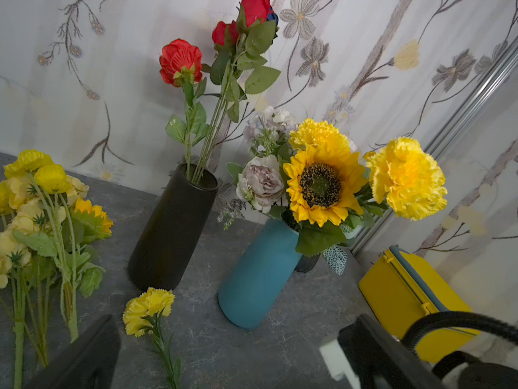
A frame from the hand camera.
Which image half, left or right, should the arm drop a lid in so it is on the other side from the yellow carnation @ <408, 179>? left
A vertical line sweeps across the photo from left to right. Which does it reach last, the blue vase @ <251, 288> or the black vase @ <166, 245>? the blue vase
If y grows downward from the top of the photo, does the black vase @ <166, 245> have a bigger y than the yellow carnation @ <408, 179>? yes
After turning this image 90 degrees to the left, is the black vase @ <166, 245> in the top or bottom half? bottom
Reading the picture upward from its lower edge, which comes last, the yellow carnation @ <408, 179> or the blue vase @ <251, 288>? the yellow carnation
Which is nearer the left edge of the frame, the blue vase @ <251, 288> or the yellow carnation @ <408, 179>? the blue vase
